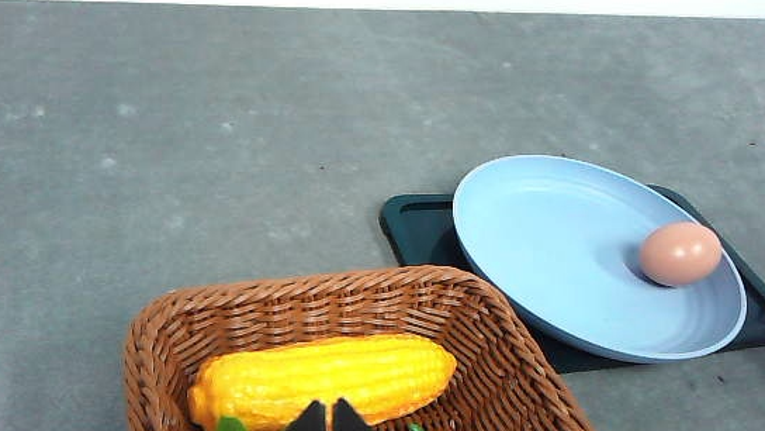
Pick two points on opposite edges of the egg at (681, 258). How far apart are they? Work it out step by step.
Actual size ≈ 4.2 cm
Opposite edges: (672, 225), (688, 283)
Apparent size = √((688 − 672)² + (283 − 225)²) = 60 px
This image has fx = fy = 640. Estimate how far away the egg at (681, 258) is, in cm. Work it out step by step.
Distance = focal length × actual size / apparent size = 640 × 4.2 / 60 = 44.8 cm
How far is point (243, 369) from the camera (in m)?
0.288
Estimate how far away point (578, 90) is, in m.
0.692
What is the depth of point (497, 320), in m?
0.342
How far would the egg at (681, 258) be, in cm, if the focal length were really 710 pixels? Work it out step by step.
Distance = focal length × actual size / apparent size = 710 × 4.2 / 60 = 49.7 cm
